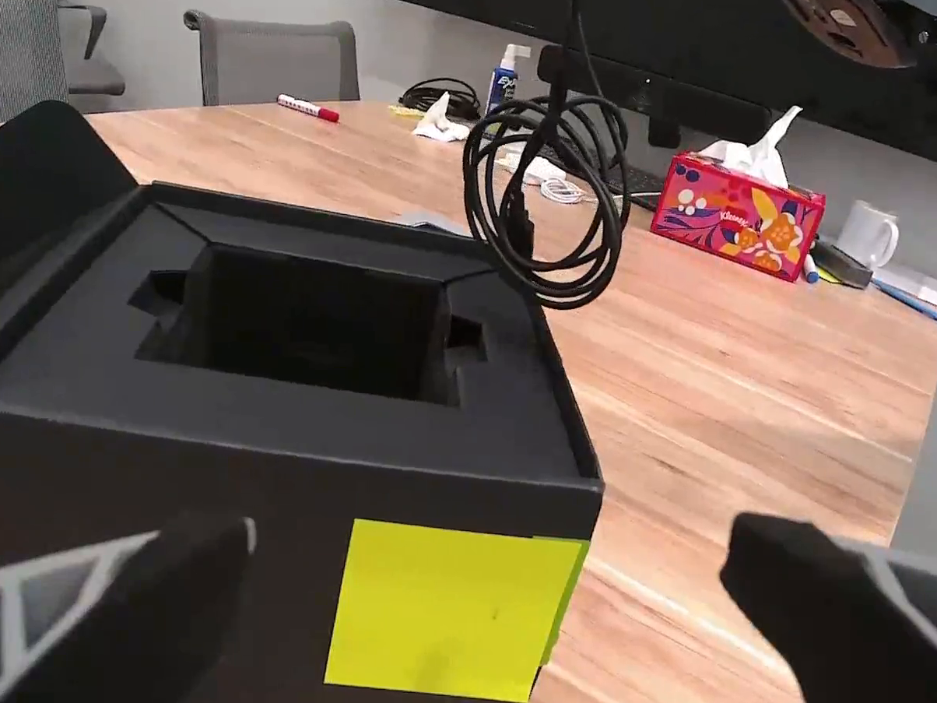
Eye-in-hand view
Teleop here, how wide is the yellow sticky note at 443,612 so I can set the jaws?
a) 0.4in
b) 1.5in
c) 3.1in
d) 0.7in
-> c
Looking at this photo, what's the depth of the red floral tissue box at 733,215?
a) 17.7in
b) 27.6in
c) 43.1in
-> c
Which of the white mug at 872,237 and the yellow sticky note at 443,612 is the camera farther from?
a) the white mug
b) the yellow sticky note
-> a
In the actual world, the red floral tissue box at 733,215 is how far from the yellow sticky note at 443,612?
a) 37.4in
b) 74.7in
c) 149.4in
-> a
